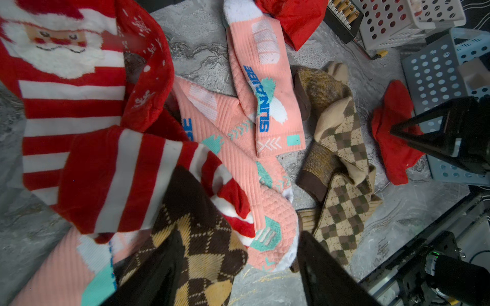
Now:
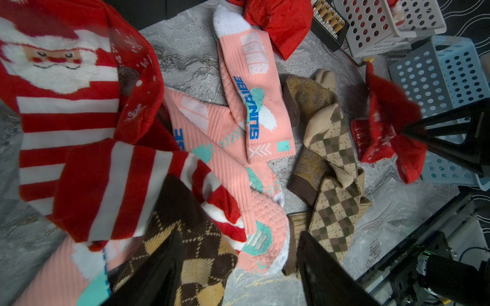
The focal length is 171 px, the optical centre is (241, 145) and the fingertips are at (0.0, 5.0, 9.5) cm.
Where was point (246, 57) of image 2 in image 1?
[257, 45]
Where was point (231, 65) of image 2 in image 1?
[241, 54]
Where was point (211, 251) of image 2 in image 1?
[222, 246]
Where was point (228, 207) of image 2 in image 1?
[239, 201]
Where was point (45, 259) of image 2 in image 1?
[50, 250]
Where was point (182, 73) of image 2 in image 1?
[190, 61]
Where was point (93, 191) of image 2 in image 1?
[99, 180]
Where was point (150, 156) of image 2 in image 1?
[159, 146]
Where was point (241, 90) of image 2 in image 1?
[252, 80]
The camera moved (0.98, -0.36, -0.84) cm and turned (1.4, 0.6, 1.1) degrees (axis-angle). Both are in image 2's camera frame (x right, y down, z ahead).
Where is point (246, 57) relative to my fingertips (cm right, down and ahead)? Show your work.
Match in image 1: (257, 45)
Lens distortion: small
Corrected for the turn = (257, 45) rotated by (-1.4, -0.6, -1.1) degrees = (253, 50)
Shift in x = 253 - 246 = 7 px, too small to triangulate
Depth ≈ 24.4 cm
Right of the camera ≈ 0.7 cm
Down from the camera ≈ -11.7 cm
Offset = (right, down, depth) - fingertips = (0.7, -11.7, 24.4) - (0.0, 5.0, 9.5) = (0.7, -16.7, 14.9) cm
Between the fingers? no
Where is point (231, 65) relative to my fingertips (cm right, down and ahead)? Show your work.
Match in image 1: (241, 54)
Lens distortion: small
Corrected for the turn = (241, 54) rotated by (-1.4, -0.6, -1.1) degrees = (238, 59)
Shift in x = 238 - 231 = 7 px, too small to triangulate
Depth ≈ 24.1 cm
Right of the camera ≈ -1.4 cm
Down from the camera ≈ -10.5 cm
Offset = (right, down, depth) - fingertips = (-1.4, -10.5, 24.1) - (0.0, 5.0, 9.5) = (-1.4, -15.5, 14.6) cm
Between the fingers? no
